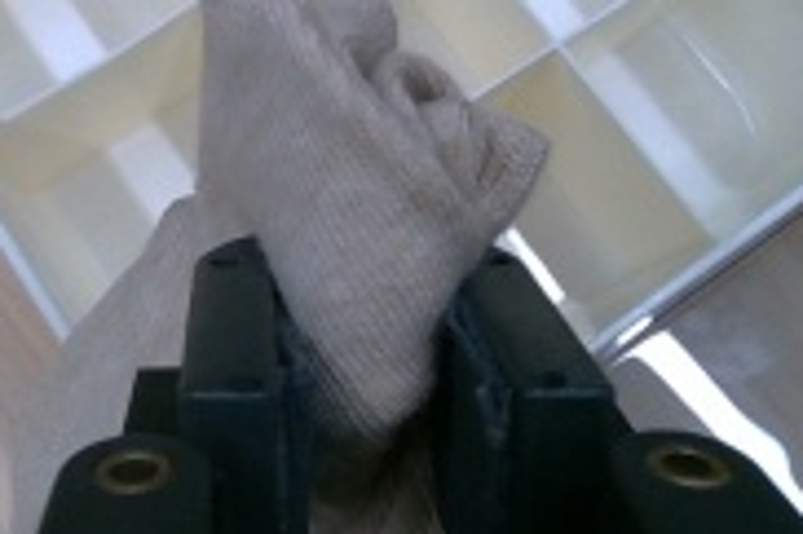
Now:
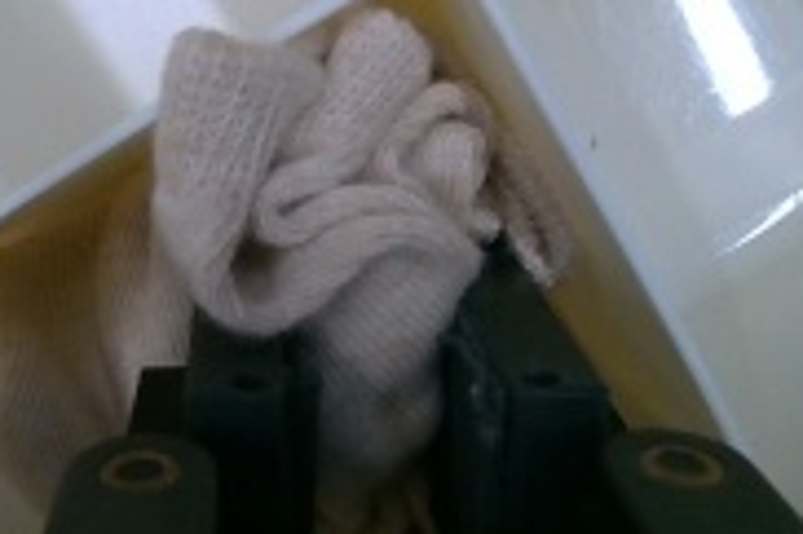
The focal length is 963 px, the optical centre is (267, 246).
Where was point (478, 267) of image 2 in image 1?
on the gripper
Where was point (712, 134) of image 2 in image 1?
hidden
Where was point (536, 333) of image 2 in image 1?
on the gripper
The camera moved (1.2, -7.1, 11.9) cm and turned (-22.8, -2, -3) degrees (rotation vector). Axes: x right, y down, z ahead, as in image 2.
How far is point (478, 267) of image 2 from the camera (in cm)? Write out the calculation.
Match in image 1: it moves with the camera, so can't triangulate
Depth by eye ≈ 9.1 cm
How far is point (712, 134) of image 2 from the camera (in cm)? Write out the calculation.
Match in image 1: hidden, so can't triangulate
Depth by eye ≈ 12.4 cm
